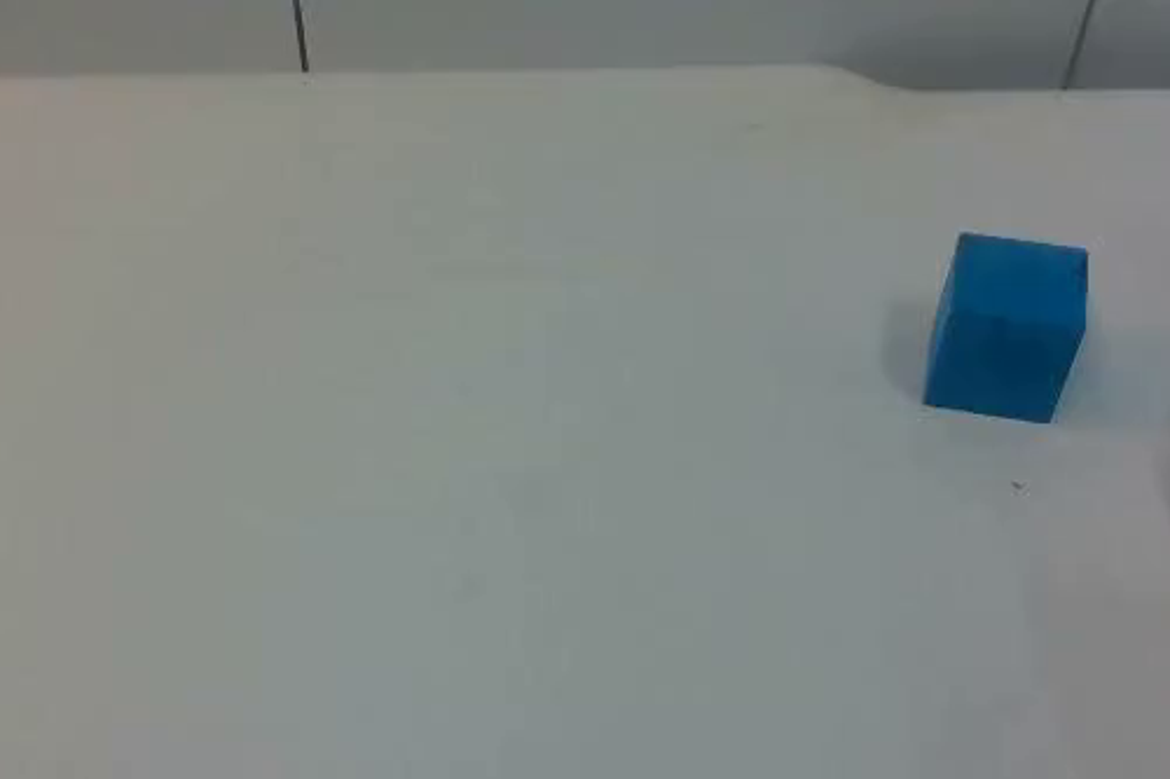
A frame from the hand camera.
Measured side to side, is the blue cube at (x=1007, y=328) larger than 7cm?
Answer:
nope
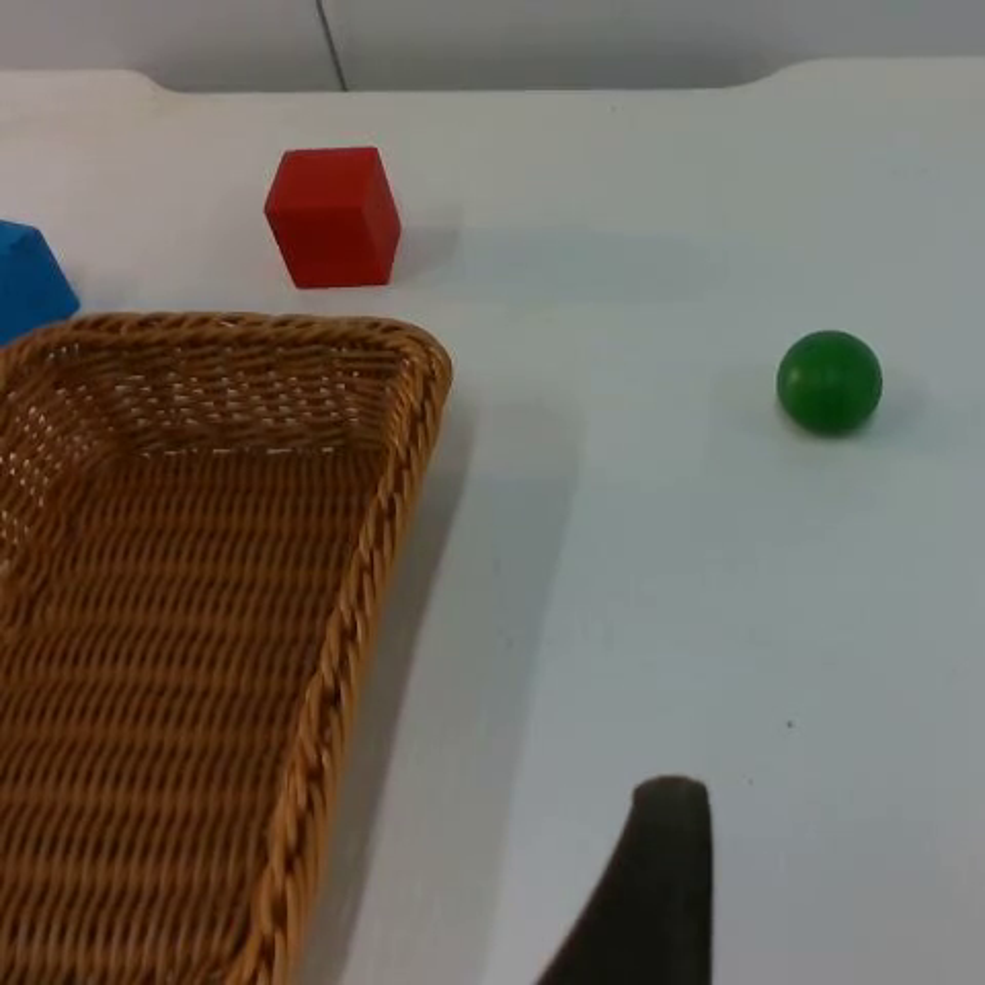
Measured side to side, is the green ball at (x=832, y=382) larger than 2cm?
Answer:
yep
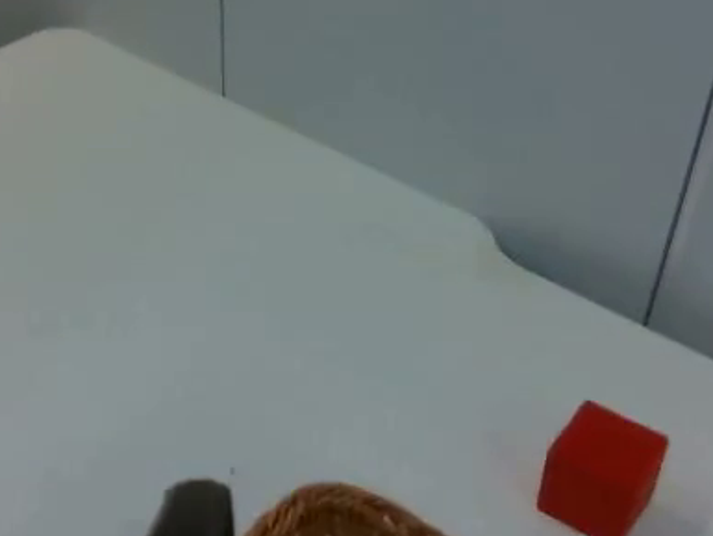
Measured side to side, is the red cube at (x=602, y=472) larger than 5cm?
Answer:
yep
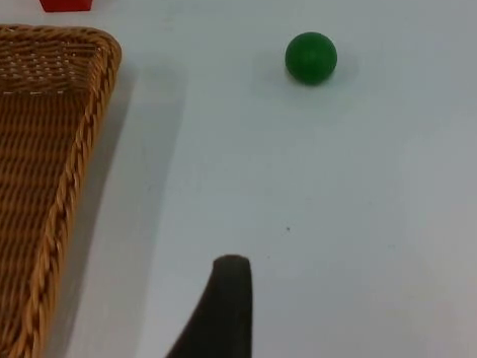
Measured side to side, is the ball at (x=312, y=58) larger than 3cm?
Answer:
yep
